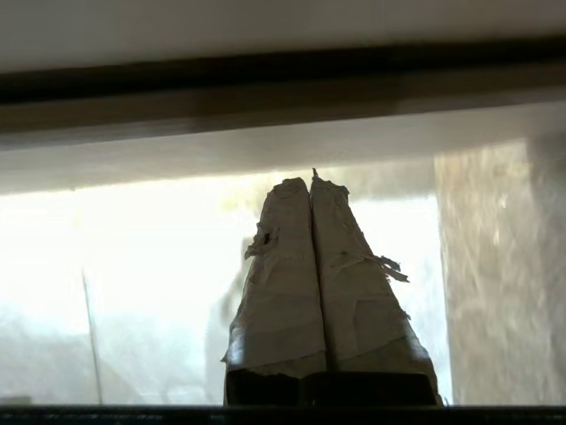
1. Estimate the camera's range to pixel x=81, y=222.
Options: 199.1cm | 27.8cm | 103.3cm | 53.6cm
53.6cm
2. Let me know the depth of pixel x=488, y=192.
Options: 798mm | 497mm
497mm
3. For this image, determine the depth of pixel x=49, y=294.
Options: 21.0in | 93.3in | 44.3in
21.0in
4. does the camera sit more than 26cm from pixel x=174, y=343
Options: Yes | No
Yes
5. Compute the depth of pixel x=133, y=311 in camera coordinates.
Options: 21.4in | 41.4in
21.4in
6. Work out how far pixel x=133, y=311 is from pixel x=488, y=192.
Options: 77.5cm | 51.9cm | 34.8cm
51.9cm
